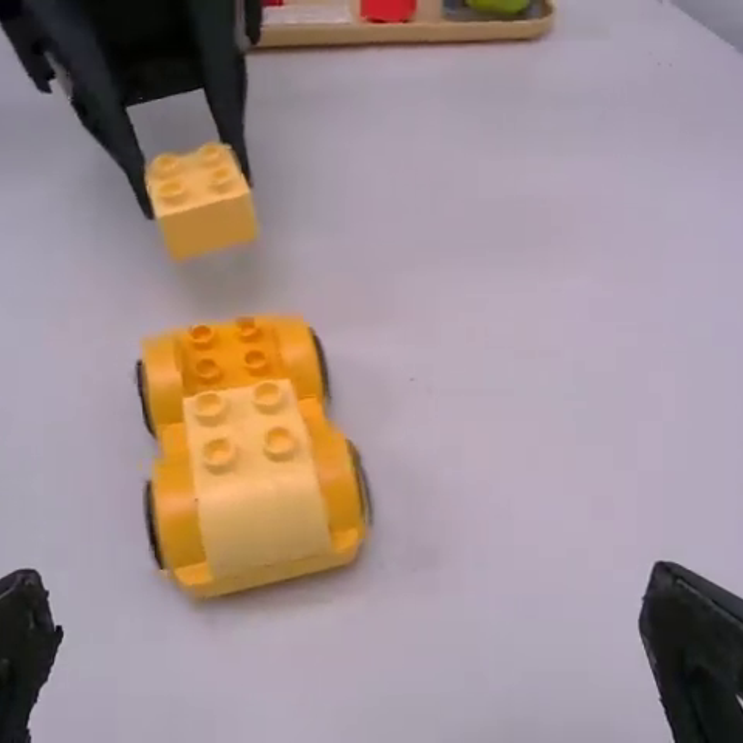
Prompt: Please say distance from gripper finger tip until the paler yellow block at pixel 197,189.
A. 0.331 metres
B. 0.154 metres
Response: B.

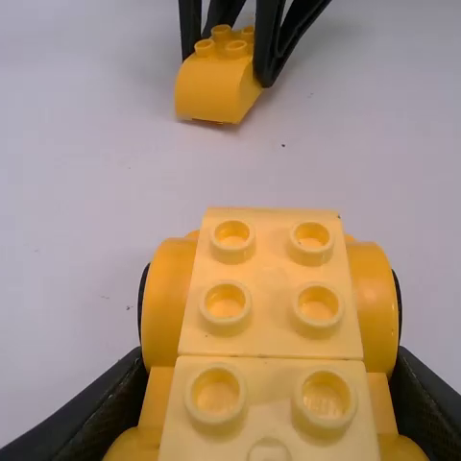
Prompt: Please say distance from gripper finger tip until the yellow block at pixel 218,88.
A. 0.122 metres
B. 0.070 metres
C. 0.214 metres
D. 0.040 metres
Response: A.

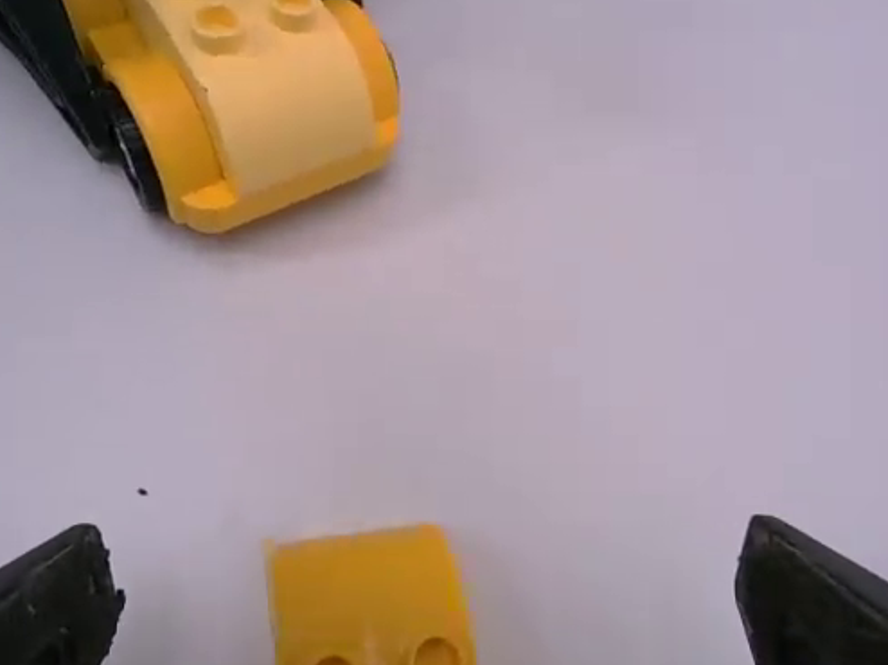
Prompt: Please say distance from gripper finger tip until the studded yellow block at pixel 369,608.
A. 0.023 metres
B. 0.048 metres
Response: A.

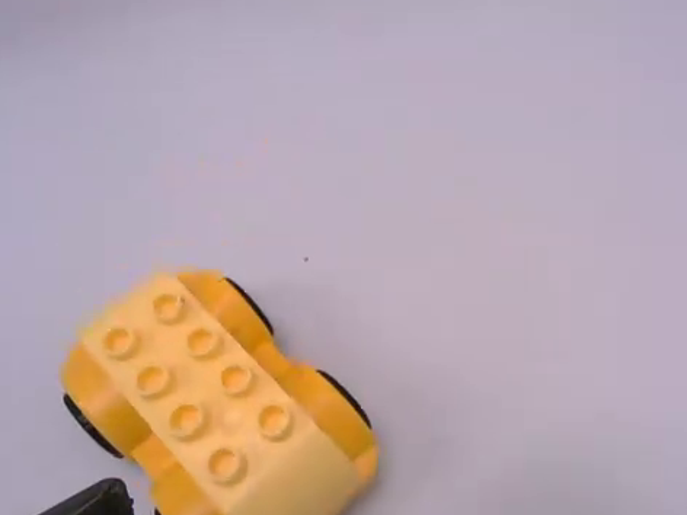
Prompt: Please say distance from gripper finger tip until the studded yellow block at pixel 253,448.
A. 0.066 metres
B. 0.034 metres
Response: A.

